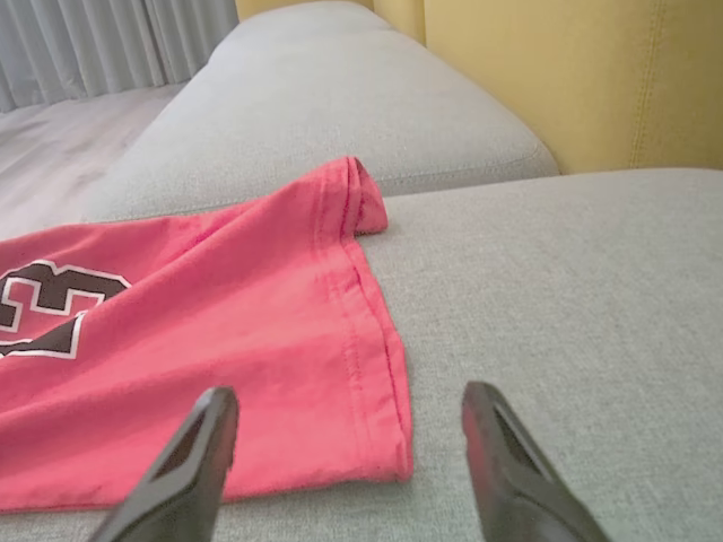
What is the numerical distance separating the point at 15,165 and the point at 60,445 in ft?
8.334

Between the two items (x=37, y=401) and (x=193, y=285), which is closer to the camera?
(x=37, y=401)

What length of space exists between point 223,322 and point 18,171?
2.367 m

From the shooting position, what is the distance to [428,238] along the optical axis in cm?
35.3

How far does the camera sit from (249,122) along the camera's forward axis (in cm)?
73.3

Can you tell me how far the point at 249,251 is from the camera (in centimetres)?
31.8

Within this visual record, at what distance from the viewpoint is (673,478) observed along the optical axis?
18.1cm

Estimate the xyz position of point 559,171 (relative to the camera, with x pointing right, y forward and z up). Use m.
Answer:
(0.232, 0.686, 0.115)

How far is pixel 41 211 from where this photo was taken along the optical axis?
174.7cm

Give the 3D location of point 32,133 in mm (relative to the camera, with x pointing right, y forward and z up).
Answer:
(-1642, 2825, 681)

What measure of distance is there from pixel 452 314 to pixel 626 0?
0.421 metres

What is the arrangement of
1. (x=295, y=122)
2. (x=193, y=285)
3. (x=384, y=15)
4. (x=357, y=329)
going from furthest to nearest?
(x=384, y=15) → (x=295, y=122) → (x=193, y=285) → (x=357, y=329)

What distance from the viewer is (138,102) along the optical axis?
125.14 inches

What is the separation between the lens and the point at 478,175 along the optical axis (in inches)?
24.04

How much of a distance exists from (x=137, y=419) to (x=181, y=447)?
0.462ft

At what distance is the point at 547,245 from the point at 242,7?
2707 millimetres

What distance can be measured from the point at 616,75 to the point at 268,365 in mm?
492

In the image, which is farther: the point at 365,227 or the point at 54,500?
the point at 365,227

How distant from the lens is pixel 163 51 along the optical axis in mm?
3553

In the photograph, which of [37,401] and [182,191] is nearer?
[37,401]

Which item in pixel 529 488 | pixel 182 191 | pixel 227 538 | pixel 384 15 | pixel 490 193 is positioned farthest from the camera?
pixel 384 15

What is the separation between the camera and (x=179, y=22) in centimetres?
349.6

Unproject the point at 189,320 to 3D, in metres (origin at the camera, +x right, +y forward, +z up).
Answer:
(-0.087, 0.279, -0.025)
